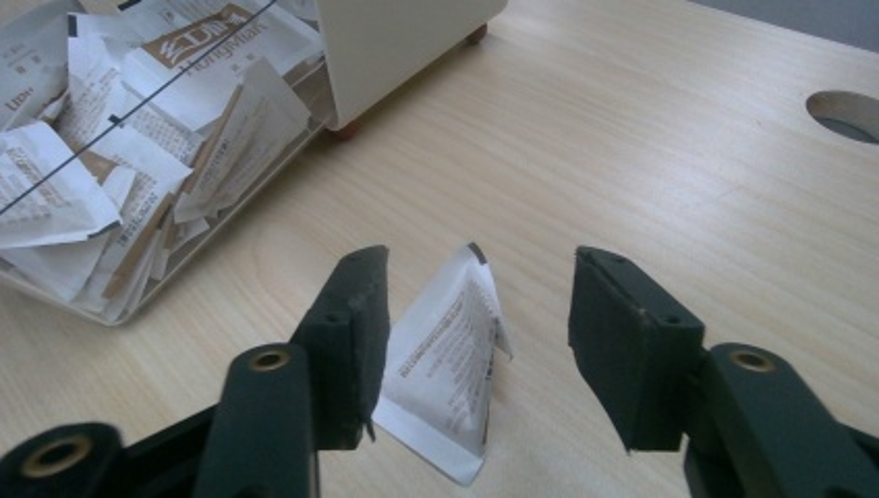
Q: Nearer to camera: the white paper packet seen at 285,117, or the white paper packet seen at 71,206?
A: the white paper packet seen at 71,206
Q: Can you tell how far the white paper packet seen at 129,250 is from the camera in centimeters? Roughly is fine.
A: 15 cm
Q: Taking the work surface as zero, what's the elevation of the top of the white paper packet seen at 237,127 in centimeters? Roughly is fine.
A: 5 cm
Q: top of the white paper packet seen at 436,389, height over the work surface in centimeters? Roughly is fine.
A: 2 cm
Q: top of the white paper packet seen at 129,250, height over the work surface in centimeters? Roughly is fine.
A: 4 cm
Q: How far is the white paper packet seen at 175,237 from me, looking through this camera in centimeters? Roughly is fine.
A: 17 cm
